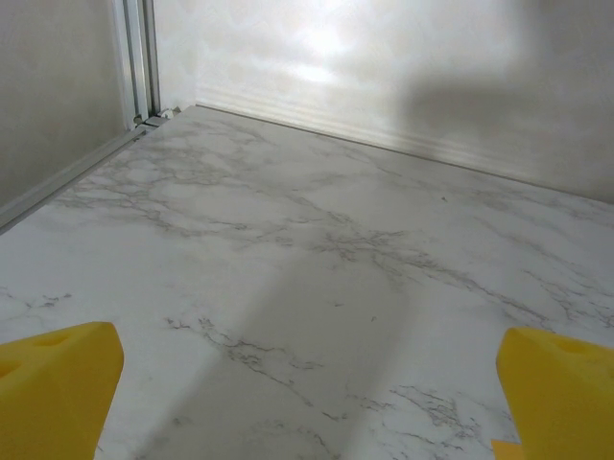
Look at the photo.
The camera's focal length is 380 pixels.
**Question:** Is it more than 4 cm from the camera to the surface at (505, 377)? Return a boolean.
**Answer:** True

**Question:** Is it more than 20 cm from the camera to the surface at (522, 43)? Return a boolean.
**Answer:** True

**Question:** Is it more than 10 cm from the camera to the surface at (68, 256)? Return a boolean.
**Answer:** True

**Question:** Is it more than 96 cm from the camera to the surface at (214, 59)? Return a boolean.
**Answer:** False

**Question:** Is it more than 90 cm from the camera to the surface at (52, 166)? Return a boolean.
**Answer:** False

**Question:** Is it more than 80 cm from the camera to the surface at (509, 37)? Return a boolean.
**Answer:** False

